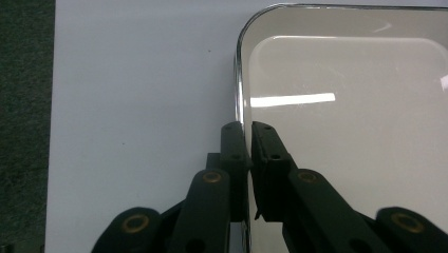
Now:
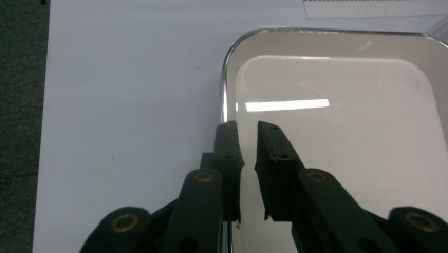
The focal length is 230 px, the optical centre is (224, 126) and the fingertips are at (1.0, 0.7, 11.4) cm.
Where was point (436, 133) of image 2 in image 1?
out of view
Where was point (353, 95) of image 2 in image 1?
[371, 79]
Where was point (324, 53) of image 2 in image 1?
[343, 32]
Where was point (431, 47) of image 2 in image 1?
out of view
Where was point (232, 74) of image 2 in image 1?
[246, 58]
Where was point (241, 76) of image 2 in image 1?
[255, 58]
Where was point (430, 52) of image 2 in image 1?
out of view
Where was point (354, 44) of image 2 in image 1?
[375, 22]
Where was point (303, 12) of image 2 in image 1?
out of view
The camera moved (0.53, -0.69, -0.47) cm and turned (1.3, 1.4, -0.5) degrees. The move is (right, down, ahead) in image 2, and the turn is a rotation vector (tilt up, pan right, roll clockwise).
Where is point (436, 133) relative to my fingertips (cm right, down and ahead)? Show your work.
Match in image 1: out of view, so can't triangulate
Depth by eye ≈ 15.3 cm
Right of the camera ≈ 14.3 cm
Down from the camera ≈ 0.4 cm
Offset = (right, down, depth) - fingertips = (14.3, 0.4, 15.3) - (1.0, 0.7, 11.4) = (13.3, -0.3, 3.9) cm
Would the fingertips close on that exact spot? no
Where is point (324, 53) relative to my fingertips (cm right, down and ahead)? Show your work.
Match in image 1: (343, 32)
Lens distortion: small
Without the rotation = (343, 32) rotated by (-1.3, -1.4, 0.5) degrees = (336, 40)
Shift in y = 40 - 53 = -13 px
Pixels from centre = 40 - 126 = -86 px
Depth = (focal length * move down - pixels from centre * move ahead) / shift = (230 * (-0.69) - (-86) * (-0.47)) / (-13) = (-158.7 - 40.42) / (-13) = -199.12 / (-13) = 15.3 cm
Right of the camera = (x - centre x) * depth / focal length = (324 - 224) * 15.3 / 230 = 6.7 cm
Down from the camera = (y - centre y) * depth / focal length = (53 - 126) * 15.3 / 230 = -4.9 cm
Offset = (right, down, depth) - fingertips = (6.7, -4.9, 15.3) - (1.0, 0.7, 11.4) = (5.7, -5.6, 3.9) cm
Would the fingertips close on that exact spot? no
